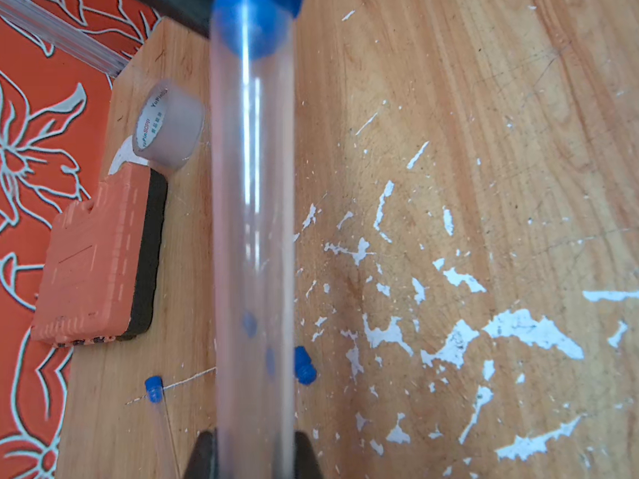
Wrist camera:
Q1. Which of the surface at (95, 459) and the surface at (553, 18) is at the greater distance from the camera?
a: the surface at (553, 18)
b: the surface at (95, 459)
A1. b: the surface at (95, 459)

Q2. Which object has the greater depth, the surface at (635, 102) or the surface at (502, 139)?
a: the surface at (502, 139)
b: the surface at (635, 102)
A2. a: the surface at (502, 139)

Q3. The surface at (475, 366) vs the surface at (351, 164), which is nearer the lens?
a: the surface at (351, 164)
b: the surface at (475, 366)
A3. b: the surface at (475, 366)

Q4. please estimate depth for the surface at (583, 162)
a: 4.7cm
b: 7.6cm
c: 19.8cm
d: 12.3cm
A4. c: 19.8cm

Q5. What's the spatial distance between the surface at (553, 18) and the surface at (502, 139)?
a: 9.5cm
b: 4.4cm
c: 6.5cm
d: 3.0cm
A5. c: 6.5cm

